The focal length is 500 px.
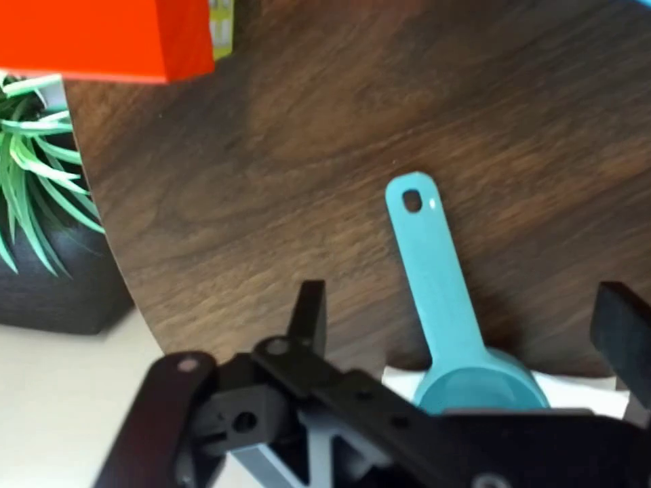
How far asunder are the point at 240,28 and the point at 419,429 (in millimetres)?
171

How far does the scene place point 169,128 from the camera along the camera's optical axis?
22.2 centimetres

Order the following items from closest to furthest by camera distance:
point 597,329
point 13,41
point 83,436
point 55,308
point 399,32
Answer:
point 13,41, point 597,329, point 399,32, point 83,436, point 55,308

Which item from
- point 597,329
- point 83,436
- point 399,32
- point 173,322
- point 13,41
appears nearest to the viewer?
point 13,41

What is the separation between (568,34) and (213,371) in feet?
0.55

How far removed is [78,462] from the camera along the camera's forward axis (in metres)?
0.77

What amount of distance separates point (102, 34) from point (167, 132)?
106mm

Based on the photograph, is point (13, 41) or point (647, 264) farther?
point (647, 264)

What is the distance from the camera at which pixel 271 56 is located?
200mm

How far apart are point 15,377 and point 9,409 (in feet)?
0.26

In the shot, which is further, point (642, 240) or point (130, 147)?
point (130, 147)

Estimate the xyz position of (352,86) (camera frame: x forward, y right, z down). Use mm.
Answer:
(198, 11, -63)

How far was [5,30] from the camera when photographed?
122mm

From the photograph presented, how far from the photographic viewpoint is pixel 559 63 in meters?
0.18

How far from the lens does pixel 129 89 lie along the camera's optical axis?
21.7 cm

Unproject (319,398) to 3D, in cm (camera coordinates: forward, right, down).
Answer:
(9.1, -0.1, 2.8)

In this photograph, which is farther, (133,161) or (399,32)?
(133,161)

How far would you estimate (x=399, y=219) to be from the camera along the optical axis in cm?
21.1

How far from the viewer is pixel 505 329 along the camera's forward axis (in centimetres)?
23.2

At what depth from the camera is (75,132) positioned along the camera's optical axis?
0.758ft

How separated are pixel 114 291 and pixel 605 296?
37.06 inches

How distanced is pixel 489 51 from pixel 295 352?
5.37 inches

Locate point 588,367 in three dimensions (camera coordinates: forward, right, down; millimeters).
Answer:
(232, 128, 60)
